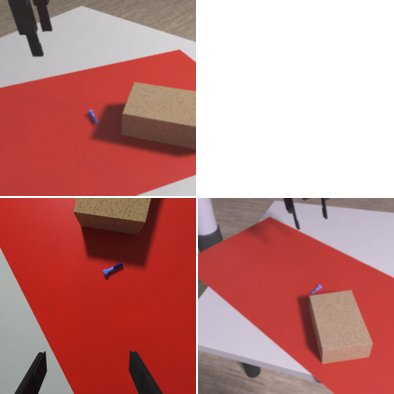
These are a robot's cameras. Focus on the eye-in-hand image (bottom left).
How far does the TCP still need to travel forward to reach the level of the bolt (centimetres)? 13.8 cm.
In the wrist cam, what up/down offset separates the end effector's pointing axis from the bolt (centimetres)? Up 7.4 cm.
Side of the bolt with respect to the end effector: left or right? Right.
